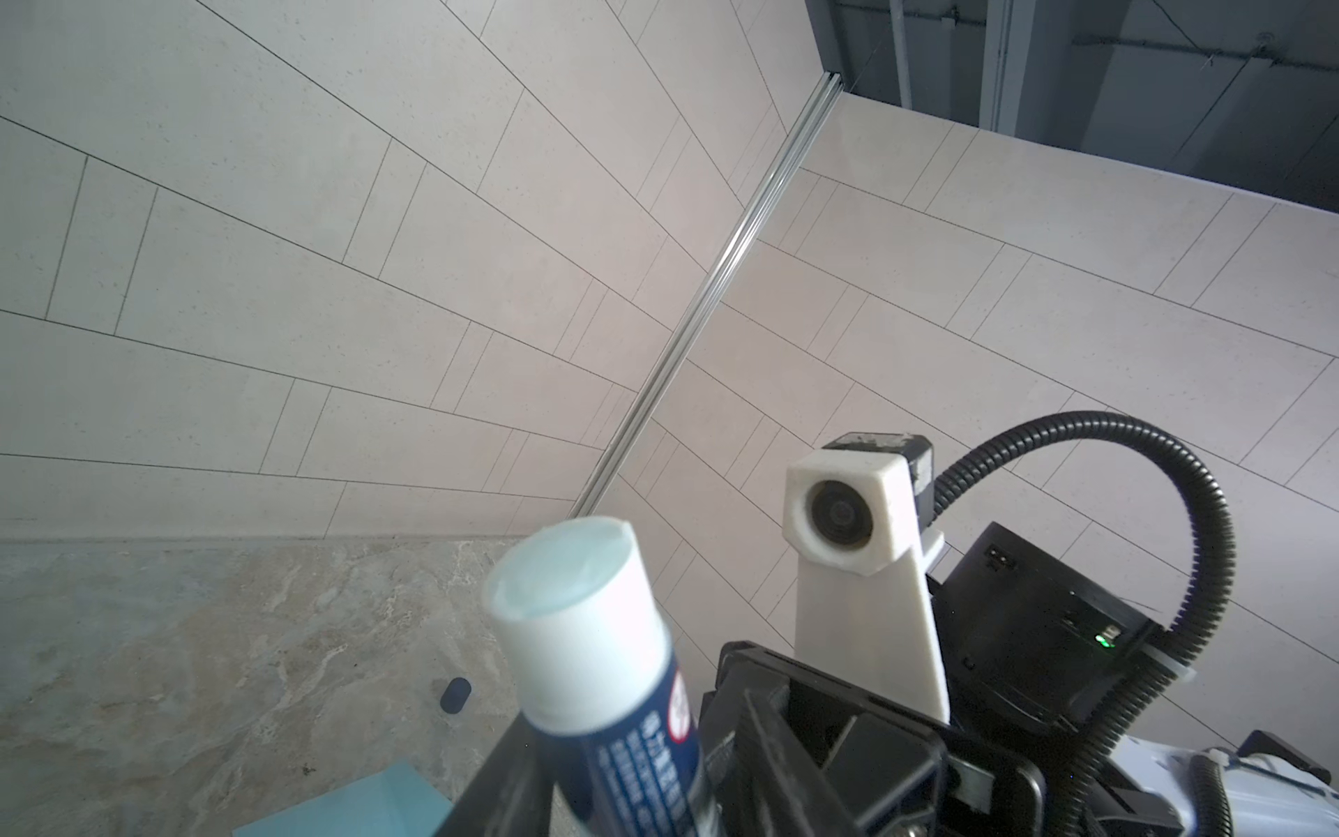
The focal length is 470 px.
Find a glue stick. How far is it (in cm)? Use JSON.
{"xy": [579, 626], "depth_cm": 6.4}
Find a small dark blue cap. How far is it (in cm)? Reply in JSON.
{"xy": [457, 690], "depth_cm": 51.8}
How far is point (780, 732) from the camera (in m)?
0.08
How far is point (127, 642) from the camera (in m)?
0.40
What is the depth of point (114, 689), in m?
0.37
